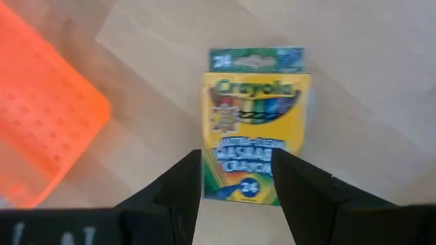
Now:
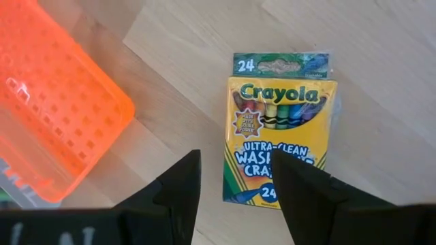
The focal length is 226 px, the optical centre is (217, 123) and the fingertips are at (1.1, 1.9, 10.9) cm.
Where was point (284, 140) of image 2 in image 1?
[261, 135]
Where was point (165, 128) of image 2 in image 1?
[143, 127]
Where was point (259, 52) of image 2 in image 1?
[235, 47]
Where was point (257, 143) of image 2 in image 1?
[236, 138]
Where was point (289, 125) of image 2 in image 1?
[266, 119]
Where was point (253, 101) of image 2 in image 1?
[229, 96]
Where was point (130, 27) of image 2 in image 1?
[102, 24]
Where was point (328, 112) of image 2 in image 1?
[304, 105]
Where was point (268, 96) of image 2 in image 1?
[244, 91]
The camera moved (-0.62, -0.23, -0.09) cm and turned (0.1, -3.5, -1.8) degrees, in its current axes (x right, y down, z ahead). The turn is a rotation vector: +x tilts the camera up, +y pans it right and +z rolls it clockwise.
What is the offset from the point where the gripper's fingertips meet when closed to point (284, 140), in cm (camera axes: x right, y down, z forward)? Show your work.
Match in image 1: (261, 135)
Lens distortion: small
Corrected for the turn = (261, 135) rotated by (-0.1, 3.5, 1.8) degrees = (275, 137)
Shift in x = 275 - 284 = -9 px, too small to triangulate
Depth ≈ 15.2 cm
Right of the camera = (x - centre x) × depth / focal length = (284 - 217) × 15.2 / 226 = 4.5 cm
Down from the camera = (y - centre y) × depth / focal length = (140 - 123) × 15.2 / 226 = 1.1 cm
From the fingertips = (right, down, depth) - fingertips = (4.5, 1.1, 15.2) - (1.1, 1.9, 10.9) = (3.4, -0.8, 4.3) cm
Between the fingers? no
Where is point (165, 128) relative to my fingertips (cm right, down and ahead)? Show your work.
Match in image 1: (143, 127)
Lens distortion: small
Corrected for the turn = (143, 127) rotated by (-0.1, 3.5, 1.8) degrees = (158, 125)
Shift in x = 158 - 165 = -7 px, too small to triangulate
Depth ≈ 20.4 cm
Right of the camera = (x - centre x) × depth / focal length = (165 - 217) × 20.4 / 226 = -4.7 cm
Down from the camera = (y - centre y) × depth / focal length = (128 - 123) × 20.4 / 226 = 0.5 cm
From the fingertips = (right, down, depth) - fingertips = (-4.7, 0.5, 20.4) - (1.1, 1.9, 10.9) = (-5.8, -1.4, 9.5) cm
Between the fingers? no
